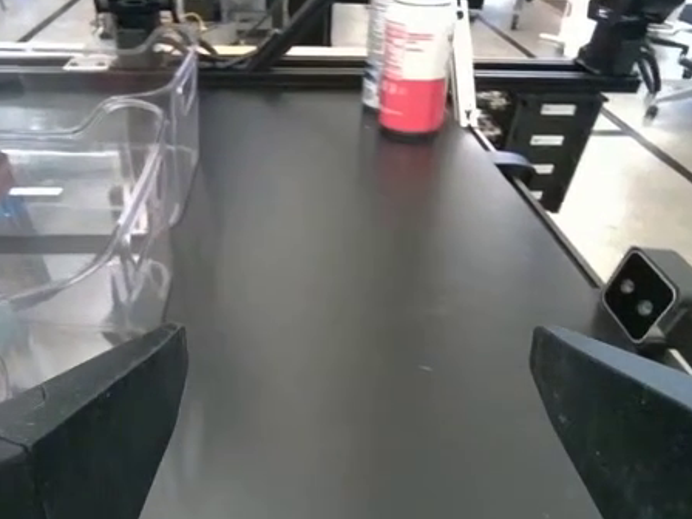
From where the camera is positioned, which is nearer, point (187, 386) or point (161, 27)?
point (187, 386)

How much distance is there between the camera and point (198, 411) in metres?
0.25

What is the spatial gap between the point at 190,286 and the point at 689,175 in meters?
2.67

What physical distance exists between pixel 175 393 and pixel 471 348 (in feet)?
0.77

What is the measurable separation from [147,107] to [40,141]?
76 mm

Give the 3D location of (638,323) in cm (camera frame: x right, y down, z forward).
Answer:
(17.1, 3.8, 30.0)

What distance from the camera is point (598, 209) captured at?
2.06 m

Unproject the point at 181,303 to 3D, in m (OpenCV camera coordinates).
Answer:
(-0.105, 0.028, 0.313)

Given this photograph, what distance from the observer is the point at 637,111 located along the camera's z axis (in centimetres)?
295.3

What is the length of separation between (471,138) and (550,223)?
16.1 cm

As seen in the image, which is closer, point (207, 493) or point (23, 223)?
point (207, 493)

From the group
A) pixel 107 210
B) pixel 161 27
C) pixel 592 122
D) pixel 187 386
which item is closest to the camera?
pixel 187 386

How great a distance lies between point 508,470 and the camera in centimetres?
24.0

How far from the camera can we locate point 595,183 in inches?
88.11

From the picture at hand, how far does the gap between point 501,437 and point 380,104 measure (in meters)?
0.36

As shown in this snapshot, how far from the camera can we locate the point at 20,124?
478 mm

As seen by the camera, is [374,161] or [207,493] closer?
[207,493]

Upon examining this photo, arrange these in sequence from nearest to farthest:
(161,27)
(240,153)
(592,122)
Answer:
(240,153) < (161,27) < (592,122)

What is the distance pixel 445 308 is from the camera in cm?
32.7

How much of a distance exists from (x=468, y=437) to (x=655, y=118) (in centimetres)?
328.9

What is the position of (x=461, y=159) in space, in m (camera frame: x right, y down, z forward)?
(0.112, -0.097, 0.495)

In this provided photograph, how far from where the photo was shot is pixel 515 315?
1.068ft

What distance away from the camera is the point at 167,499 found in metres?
0.22
